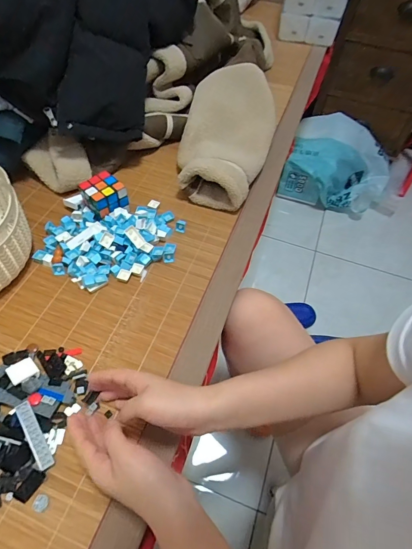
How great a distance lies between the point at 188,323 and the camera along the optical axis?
0.491 m

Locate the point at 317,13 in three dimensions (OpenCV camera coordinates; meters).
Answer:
(0.352, -0.824, 1.038)

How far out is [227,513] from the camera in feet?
2.447

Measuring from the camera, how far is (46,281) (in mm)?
522

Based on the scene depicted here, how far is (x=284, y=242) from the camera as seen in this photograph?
1207 millimetres

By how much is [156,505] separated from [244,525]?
22.50 inches

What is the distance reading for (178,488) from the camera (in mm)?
309

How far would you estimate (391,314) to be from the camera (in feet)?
3.395

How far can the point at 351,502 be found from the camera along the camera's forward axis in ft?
0.882

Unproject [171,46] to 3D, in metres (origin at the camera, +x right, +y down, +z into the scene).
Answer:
(-0.073, -0.488, 0.705)

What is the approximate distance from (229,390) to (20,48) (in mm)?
588

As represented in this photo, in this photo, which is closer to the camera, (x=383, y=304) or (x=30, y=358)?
(x=30, y=358)

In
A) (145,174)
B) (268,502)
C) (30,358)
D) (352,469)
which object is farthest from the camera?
(268,502)

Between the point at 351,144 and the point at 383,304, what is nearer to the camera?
the point at 383,304

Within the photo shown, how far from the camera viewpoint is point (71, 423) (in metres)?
0.373

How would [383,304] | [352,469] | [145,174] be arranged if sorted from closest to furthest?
[352,469], [145,174], [383,304]

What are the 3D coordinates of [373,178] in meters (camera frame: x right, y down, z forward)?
(0.689, -0.396, 1.355)

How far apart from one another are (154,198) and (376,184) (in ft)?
3.608

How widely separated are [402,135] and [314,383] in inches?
56.01

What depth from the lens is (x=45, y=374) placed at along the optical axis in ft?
1.420

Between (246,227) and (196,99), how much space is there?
0.314 meters

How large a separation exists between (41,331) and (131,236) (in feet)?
0.648

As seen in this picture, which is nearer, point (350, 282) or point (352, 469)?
point (352, 469)
